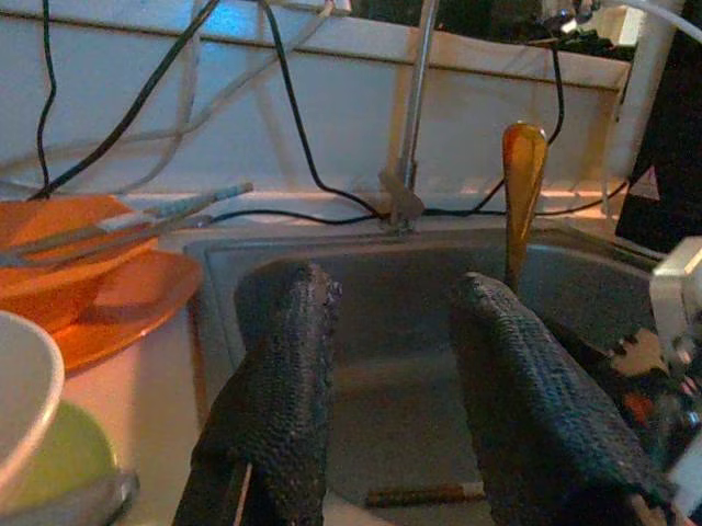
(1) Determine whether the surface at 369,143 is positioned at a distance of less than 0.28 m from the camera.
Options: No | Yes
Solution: No
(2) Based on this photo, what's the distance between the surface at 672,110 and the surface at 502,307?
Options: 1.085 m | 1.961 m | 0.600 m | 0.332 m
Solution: 0.600 m
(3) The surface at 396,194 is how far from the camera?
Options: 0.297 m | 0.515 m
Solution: 0.515 m
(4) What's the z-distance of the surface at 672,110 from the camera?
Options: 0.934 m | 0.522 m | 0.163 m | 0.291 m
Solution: 0.522 m
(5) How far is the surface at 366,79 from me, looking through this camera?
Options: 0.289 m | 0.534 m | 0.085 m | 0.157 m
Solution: 0.534 m
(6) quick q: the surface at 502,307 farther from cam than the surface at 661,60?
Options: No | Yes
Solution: No
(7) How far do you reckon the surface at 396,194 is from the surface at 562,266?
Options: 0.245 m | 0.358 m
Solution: 0.245 m
